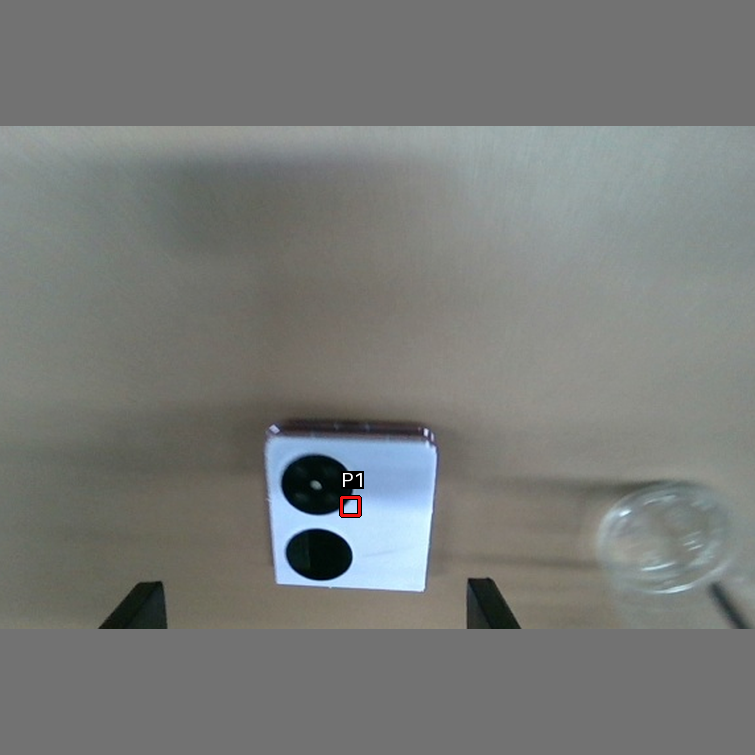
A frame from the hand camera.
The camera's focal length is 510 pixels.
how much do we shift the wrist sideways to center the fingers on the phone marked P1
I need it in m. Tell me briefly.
That's 0.011 m right.

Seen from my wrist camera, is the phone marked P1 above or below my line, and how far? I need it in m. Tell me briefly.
Moving 0.005 m up aligns it.

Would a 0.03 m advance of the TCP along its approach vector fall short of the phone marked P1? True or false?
True.

